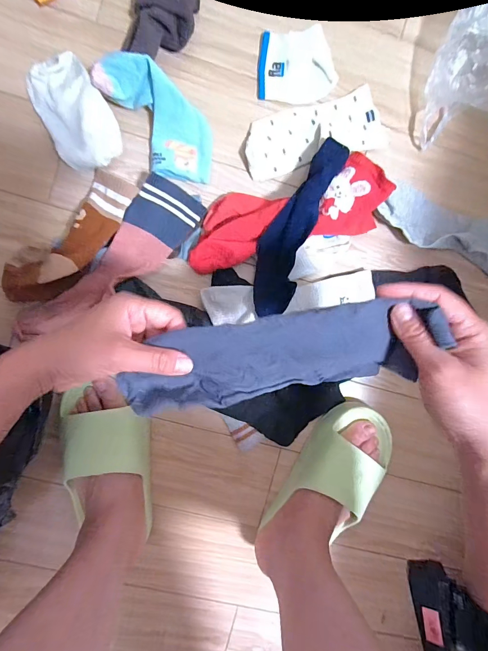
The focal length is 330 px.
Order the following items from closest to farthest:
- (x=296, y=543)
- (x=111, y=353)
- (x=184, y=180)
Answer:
(x=111, y=353) < (x=296, y=543) < (x=184, y=180)

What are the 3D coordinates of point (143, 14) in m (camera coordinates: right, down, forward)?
(-0.123, -0.377, 0.406)

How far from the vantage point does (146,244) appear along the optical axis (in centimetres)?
44.3

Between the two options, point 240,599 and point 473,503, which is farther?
point 240,599

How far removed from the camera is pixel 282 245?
43.4 centimetres

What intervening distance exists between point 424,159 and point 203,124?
1.045 ft

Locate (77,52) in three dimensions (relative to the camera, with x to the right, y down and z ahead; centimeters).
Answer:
(-22.2, -36.6, 44.8)

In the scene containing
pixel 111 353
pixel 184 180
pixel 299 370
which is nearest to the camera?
pixel 111 353

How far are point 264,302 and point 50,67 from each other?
0.399 metres

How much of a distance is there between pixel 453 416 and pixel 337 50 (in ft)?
1.628

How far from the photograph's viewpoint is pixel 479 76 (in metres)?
0.452

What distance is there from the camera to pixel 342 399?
0.487 metres

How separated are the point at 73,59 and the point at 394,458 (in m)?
0.714

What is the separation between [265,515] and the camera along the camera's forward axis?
0.491 meters

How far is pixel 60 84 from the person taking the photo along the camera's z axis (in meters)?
0.417

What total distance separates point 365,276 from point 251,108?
284 millimetres

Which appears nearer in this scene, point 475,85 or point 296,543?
point 296,543

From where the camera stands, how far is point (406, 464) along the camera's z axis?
0.519 metres

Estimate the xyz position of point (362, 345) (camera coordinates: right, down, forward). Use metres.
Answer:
(0.102, 0.017, 0.287)

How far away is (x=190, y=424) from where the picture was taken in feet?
1.549

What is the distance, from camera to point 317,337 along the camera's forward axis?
28.5 centimetres

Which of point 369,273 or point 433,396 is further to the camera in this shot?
point 369,273

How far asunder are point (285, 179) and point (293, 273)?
0.438ft
